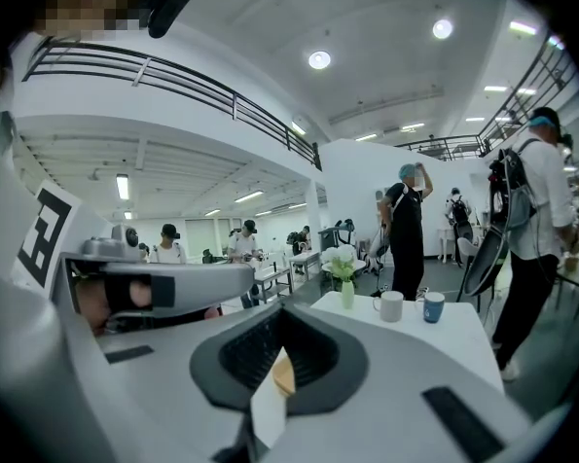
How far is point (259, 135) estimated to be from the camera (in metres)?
2.275

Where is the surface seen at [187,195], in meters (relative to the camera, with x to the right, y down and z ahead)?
(-2.764, -1.004, 3.444)

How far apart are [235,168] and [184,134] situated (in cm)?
152.8

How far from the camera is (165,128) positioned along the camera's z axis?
113.2 cm

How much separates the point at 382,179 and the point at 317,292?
3163 millimetres

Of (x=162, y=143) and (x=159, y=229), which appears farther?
(x=159, y=229)

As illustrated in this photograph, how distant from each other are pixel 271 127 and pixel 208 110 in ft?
5.202

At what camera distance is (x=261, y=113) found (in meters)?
2.622

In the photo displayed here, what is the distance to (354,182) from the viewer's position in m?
3.691

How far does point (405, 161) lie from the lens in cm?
295.5

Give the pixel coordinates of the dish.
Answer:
(285, 373)

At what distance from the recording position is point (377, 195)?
11.119 feet

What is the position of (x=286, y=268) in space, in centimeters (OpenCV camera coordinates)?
(-5.2, 66.6, 255.0)

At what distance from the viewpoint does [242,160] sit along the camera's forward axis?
2.599 m

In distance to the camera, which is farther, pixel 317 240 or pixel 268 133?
pixel 317 240

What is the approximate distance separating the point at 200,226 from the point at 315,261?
4.508 meters

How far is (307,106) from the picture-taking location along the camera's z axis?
12.626ft

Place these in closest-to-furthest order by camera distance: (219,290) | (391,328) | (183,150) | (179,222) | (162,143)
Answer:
(219,290), (391,328), (162,143), (183,150), (179,222)
